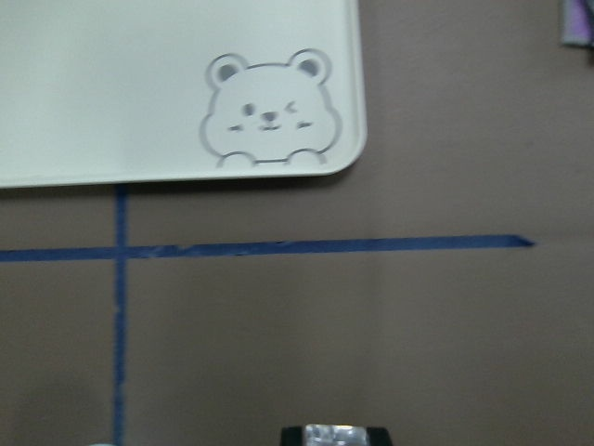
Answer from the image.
Range to point (575, 242) (millimeters)?
316 mm
Depth of point (60, 310) from the viewer (millimeters)?
340 mm
What distance is point (85, 264) from the camera at (millimeters)?
344 mm
Camera distance of point (399, 376) (millimeters)?
313 mm
How far away from the viewer does point (426, 416) sit (millimeters)?
308 mm
